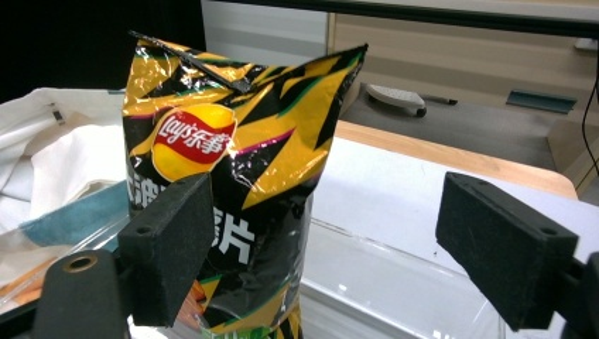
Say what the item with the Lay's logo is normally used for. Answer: It is normally used to hold potato chips for snacking.
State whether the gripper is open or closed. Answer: The gripper is open, with its two black fingers spread wide apart.
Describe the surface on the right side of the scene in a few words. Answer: A white tabletop with a wooden edge.
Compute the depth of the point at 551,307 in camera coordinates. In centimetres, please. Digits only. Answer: 6.9
